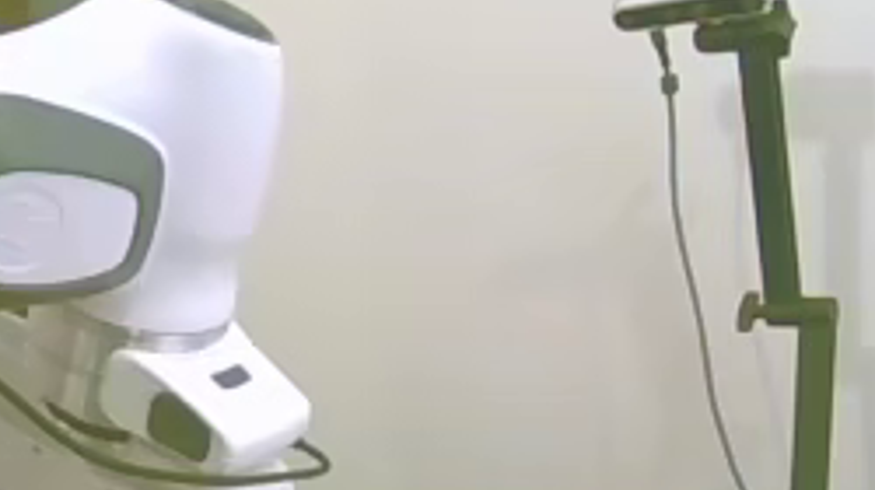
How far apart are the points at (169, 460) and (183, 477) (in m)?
0.009
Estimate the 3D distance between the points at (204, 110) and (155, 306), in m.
0.08
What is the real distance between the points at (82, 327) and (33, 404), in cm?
8.0
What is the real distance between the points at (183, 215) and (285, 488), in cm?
12.9
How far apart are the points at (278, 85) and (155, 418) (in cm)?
14.3
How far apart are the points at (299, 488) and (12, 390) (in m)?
0.14
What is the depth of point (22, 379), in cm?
63.3
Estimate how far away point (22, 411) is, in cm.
64.1
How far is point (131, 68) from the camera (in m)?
0.51
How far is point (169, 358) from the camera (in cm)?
57.2
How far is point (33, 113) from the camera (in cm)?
48.4
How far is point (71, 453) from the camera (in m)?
0.63
